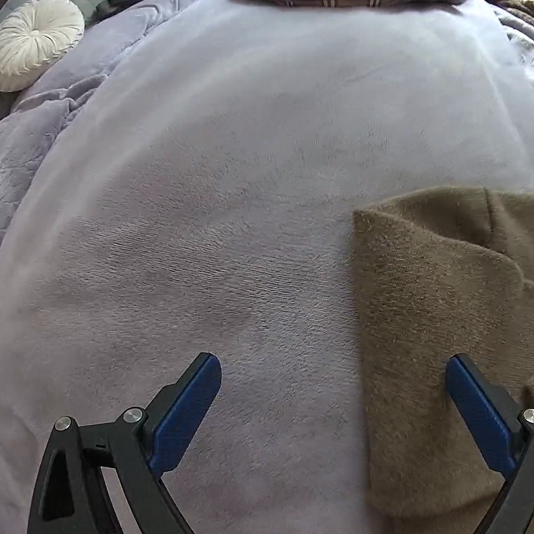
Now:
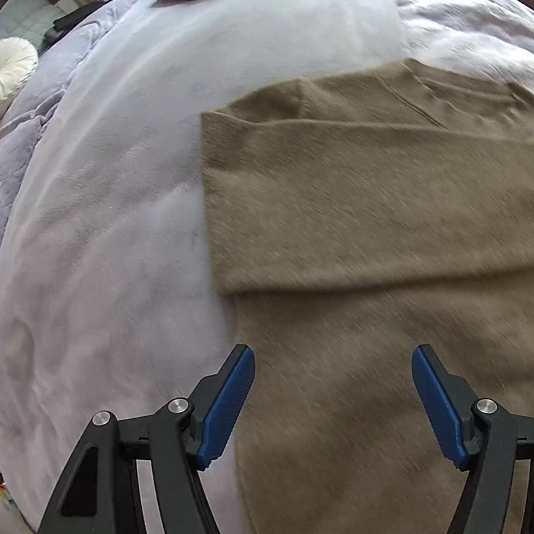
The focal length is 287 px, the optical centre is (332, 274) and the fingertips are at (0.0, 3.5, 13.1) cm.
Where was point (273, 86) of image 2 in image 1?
[459, 194]
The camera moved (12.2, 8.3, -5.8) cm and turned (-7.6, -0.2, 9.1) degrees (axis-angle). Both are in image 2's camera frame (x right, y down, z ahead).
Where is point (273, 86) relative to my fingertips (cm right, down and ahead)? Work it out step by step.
Same point in image 1: (459, 194)
Lens distortion: too large to triangulate
Depth ≈ 21.2 cm
Right of the camera ≈ -5.3 cm
Down from the camera ≈ -16.7 cm
Offset = (right, down, depth) − fingertips = (-5.3, -16.7, 21.2) − (0.0, 3.5, 13.1) = (-5.3, -20.2, 8.1) cm
Between the fingers? no
